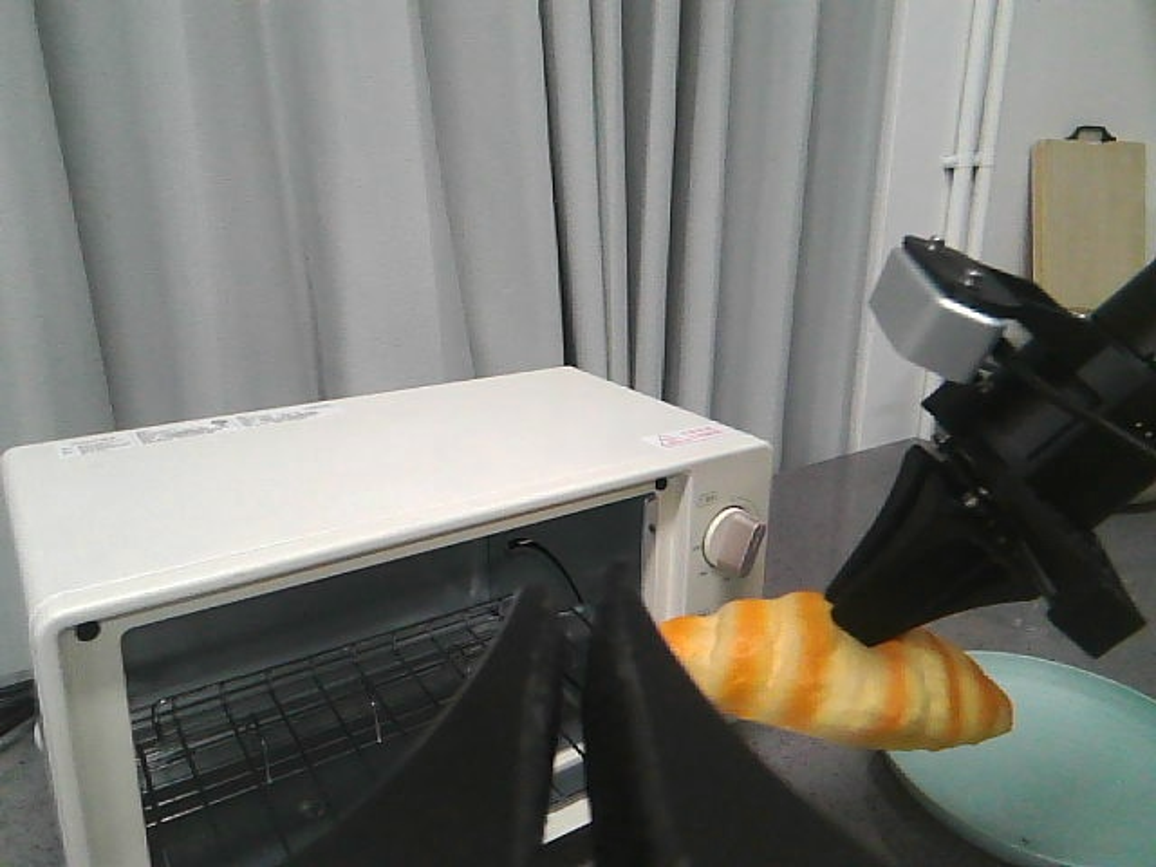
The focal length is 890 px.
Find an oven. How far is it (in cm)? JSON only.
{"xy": [266, 591], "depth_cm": 34.7}
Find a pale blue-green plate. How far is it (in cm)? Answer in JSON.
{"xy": [1053, 793], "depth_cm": 50.6}
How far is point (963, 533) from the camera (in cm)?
30.6
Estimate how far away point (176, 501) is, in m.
0.39
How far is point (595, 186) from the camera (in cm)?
80.6
